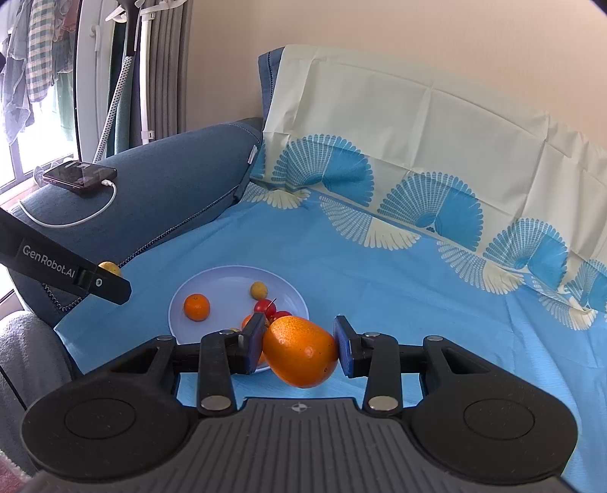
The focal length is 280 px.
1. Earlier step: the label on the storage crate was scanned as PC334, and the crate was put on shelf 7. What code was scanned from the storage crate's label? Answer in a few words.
The code was PC334.
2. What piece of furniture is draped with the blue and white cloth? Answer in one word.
Sofa
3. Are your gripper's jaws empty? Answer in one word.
No
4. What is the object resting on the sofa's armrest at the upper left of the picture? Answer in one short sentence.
It is a phone with a white cable plugged into it.
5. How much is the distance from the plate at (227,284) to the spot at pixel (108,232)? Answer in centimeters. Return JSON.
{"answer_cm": 20.6}
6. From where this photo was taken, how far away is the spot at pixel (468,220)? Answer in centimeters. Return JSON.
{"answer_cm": 59.7}
